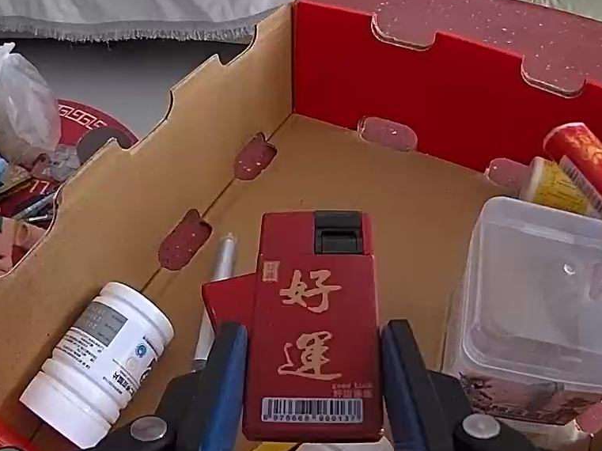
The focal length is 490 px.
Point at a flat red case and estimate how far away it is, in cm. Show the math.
Pixel: (316, 330)
Edges: (249, 326), (377, 326)
Apparent size = 377 - 249 = 128 px
Real size ~ 3.2 cm
Distance from the camera = focal length * real size / apparent size = 490 * 3.2 / 128 = 12.2 cm
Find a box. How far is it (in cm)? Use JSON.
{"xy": [244, 118], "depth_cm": 28.8}
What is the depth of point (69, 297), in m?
0.187
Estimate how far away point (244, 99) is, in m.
0.280
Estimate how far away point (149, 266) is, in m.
0.242
